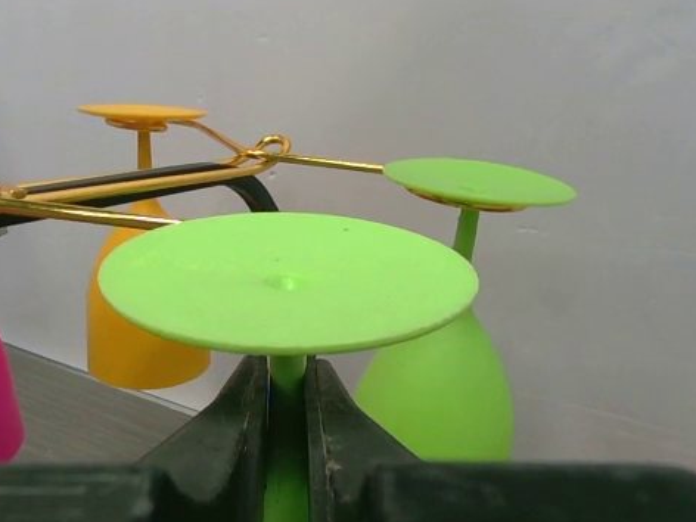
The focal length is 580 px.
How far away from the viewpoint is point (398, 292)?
113 mm

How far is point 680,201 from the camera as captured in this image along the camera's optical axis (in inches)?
13.99

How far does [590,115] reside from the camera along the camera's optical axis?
363mm

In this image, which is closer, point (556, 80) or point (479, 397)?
point (479, 397)

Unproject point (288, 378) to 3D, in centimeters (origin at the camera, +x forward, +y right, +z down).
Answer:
(11.5, -1.2, 2.4)

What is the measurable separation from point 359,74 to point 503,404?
0.824 ft

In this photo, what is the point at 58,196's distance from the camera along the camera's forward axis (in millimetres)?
190

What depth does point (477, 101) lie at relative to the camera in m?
0.387

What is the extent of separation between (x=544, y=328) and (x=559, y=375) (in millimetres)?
36

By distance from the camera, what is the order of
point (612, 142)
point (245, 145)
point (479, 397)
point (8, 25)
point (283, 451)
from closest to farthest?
point (283, 451)
point (479, 397)
point (612, 142)
point (245, 145)
point (8, 25)

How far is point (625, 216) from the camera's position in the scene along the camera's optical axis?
0.369m

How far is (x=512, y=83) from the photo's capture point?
376 mm

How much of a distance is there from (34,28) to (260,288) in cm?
54.3

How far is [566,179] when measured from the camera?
377 millimetres

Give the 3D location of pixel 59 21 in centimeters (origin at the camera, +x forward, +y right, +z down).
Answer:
(51.0, -25.9, -21.6)

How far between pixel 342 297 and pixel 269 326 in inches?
0.71

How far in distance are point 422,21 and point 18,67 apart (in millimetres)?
402

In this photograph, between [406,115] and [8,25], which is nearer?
[406,115]

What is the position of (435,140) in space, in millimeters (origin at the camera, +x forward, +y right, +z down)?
(405, 58, -81)

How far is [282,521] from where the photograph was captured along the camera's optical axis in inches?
4.35

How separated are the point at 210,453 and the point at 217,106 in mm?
425

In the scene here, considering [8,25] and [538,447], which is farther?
[8,25]

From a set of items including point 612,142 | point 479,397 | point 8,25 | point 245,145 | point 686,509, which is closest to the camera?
point 686,509
